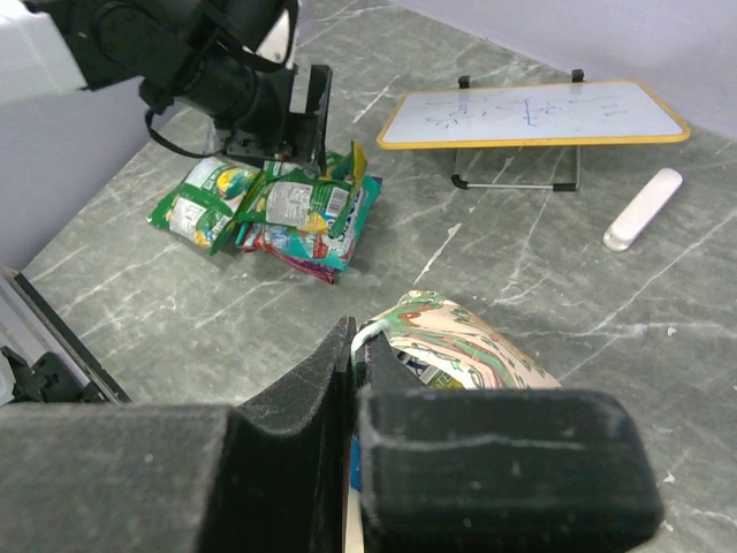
1. What distance is the spot at pixel (x=538, y=206) from the camera at? Tell me briefly.
Around 559 mm.
2. From where this photo was taken, how far away is the spot at pixel (x=487, y=199)? Tell me briefly.
Roughly 575 mm.
3. I need to know which of the spot at pixel (x=565, y=310) and the spot at pixel (x=222, y=186) is farther from the camera. Tell me briefly.
The spot at pixel (x=222, y=186), it's more distant.
4. How far is the spot at pixel (x=290, y=327) from where the picture was taken? Tell me briefly.
About 563 mm.
5. What's the distance to the spot at pixel (x=70, y=283) from the camera position? Tell me briefly.
It's 655 mm away.
